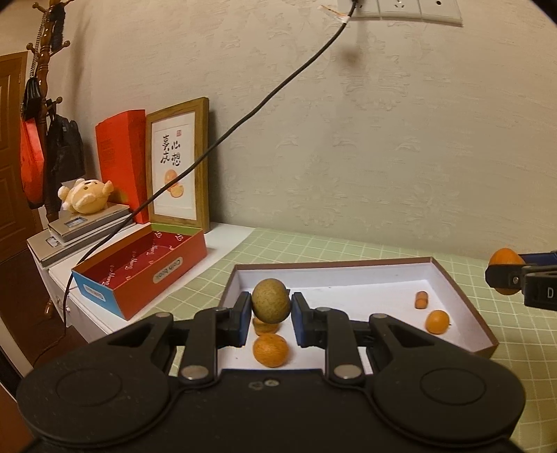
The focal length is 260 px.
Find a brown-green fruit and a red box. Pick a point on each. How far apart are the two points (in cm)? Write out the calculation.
Brown-green fruit: at (269, 296), depth ~ 14.1 cm
Red box: at (132, 265), depth ~ 51.1 cm
Difference across the image ~ 30.9 cm
Depth difference = 51.1 - 14.1 = 37.0 cm
Distance = sqrt(difference across the image**2 + depth difference**2) = sqrt(30.9**2 + 37.0**2) = 48.2 cm
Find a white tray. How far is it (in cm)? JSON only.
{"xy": [360, 288], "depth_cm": 39.0}
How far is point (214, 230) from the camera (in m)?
0.665
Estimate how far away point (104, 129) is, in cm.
69.5
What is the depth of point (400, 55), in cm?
36.7
